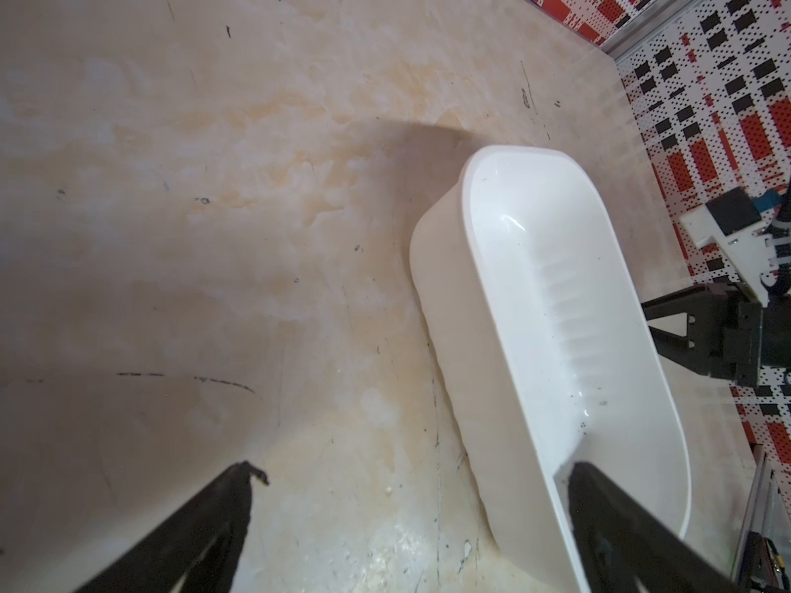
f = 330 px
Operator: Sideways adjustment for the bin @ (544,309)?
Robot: right 12.0cm
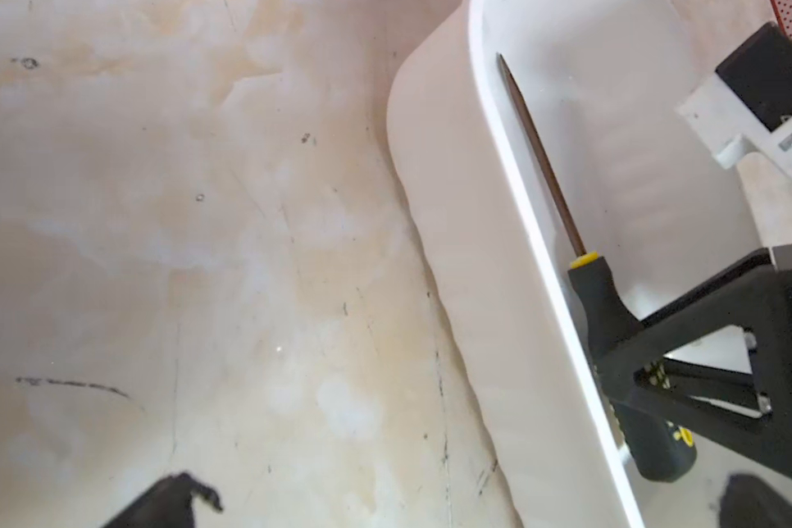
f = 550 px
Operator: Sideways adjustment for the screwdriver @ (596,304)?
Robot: right 6.4cm
